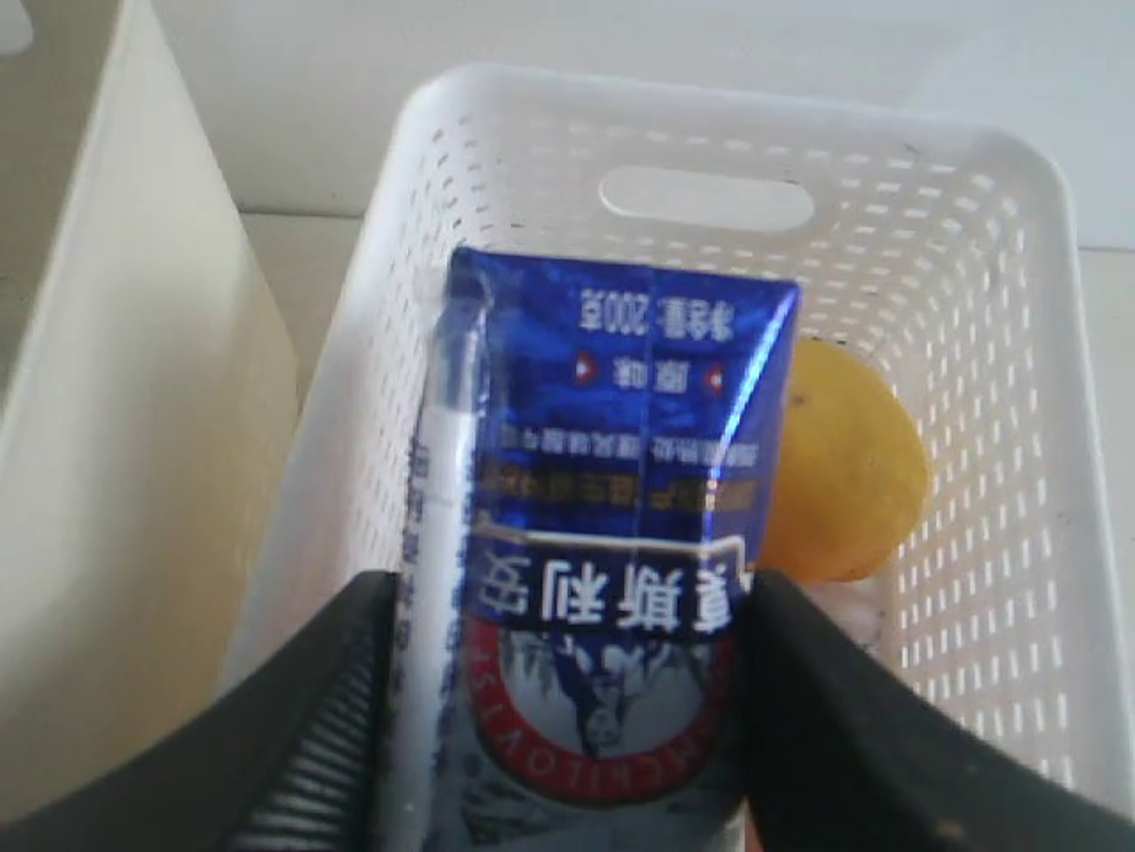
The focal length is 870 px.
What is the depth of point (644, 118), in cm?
20.1
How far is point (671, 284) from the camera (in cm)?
9.9
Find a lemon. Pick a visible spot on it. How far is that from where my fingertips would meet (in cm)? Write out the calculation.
Where the fingertips would meet: pixel (575, 637), depth ≈ 12.0 cm
Lemon: pixel (853, 469), depth ≈ 19.7 cm
Ahead = object depth − fingertip depth = 19.7 − 12.0 = 7.7 cm
Right of the fingertips ≈ 6.3 cm
Down from the fingertips ≈ -1.6 cm
Straight-line distance = √(ahead² + right² + down²) = √(7.7² + 6.3² + (-1.6)²) = 10.1 cm
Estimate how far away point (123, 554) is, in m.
0.136
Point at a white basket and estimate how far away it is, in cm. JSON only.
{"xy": [931, 258], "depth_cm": 21.9}
